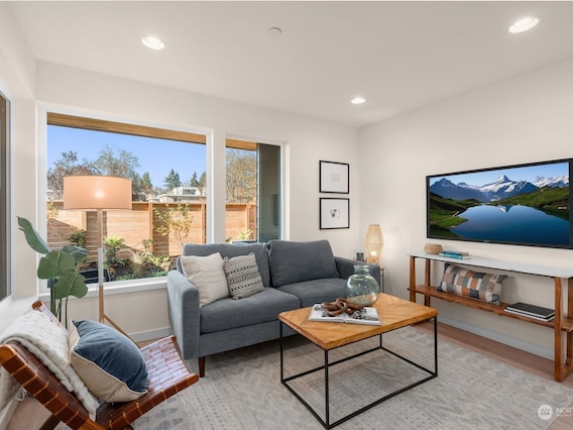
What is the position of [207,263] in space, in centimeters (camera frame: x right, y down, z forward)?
(-71, 44, 282)

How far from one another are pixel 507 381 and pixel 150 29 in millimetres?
3621

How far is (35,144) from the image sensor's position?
8.64 feet

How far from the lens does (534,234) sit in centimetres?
274

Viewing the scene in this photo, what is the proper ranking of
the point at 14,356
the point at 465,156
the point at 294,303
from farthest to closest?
the point at 465,156, the point at 294,303, the point at 14,356

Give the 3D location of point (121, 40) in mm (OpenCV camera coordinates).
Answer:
(-1237, -1305, 2351)

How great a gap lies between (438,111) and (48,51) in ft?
12.4

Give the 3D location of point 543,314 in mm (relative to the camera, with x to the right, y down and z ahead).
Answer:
(2028, 785, 2441)

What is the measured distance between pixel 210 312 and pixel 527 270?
101 inches

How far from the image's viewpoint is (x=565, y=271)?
2.46m

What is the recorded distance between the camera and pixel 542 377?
7.70 feet

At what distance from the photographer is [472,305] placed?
2817 mm

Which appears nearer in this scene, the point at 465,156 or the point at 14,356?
the point at 14,356

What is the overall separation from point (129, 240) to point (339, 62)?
2644mm

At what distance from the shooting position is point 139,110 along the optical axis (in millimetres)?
3073

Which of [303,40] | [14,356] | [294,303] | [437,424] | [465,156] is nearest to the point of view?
[14,356]

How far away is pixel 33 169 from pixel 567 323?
14.6 ft

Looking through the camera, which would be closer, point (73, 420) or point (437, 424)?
point (73, 420)

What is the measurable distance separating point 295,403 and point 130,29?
2.79m

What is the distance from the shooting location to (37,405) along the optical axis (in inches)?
81.8

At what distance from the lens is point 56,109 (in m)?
2.83

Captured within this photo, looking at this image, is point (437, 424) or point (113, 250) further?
point (113, 250)

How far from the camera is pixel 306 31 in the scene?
2226 millimetres
